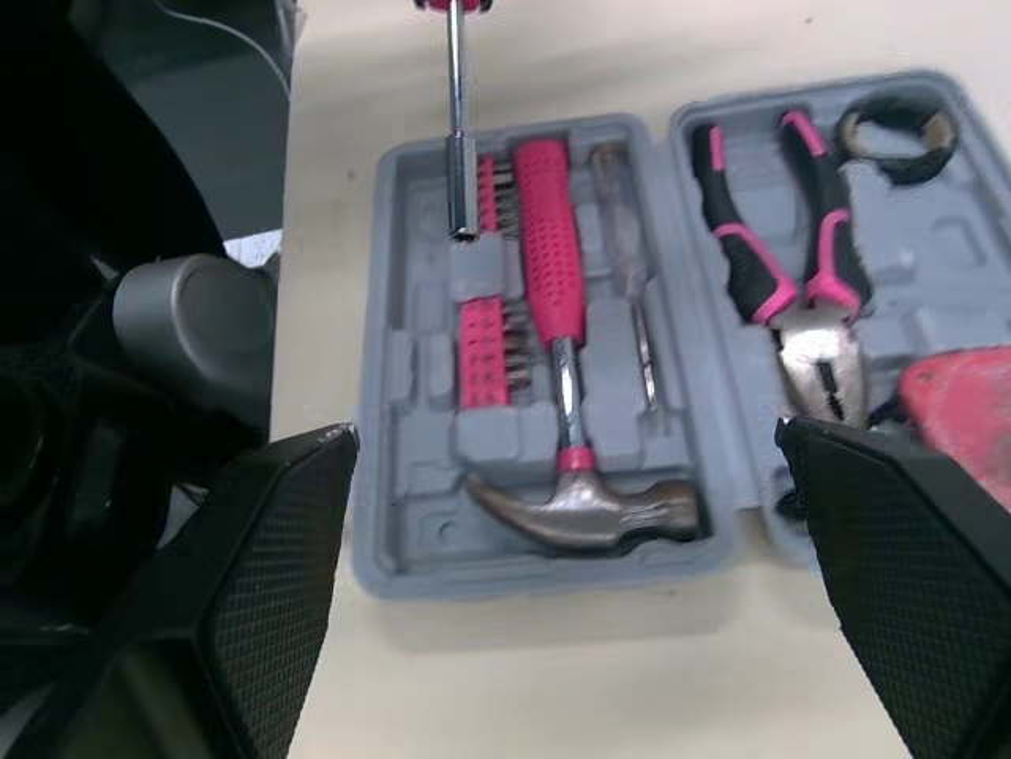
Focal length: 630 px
In the real scene, the pliers at pixel x=819, y=348 and the hammer at pixel x=588, y=517 are separated by 3.9 inches, point to point.
The pink handle at pixel x=556, y=291 is roughly 0.9 inches across.
The camera is separated from the pliers at pixel x=819, y=348 by 8.2 inches.
